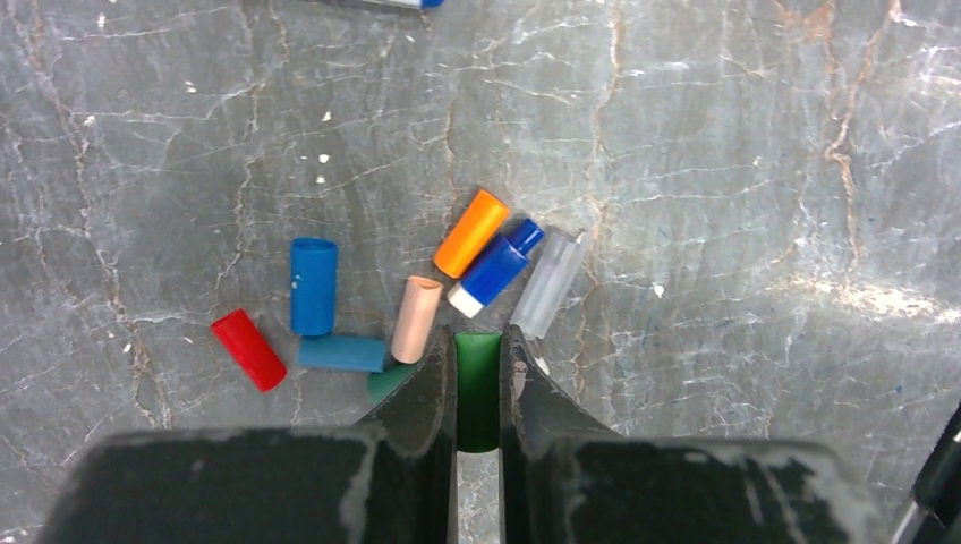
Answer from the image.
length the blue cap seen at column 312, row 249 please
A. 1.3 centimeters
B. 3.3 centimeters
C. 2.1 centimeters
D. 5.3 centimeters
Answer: B. 3.3 centimeters
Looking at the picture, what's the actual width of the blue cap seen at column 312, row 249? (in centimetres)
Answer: 1.5 centimeters
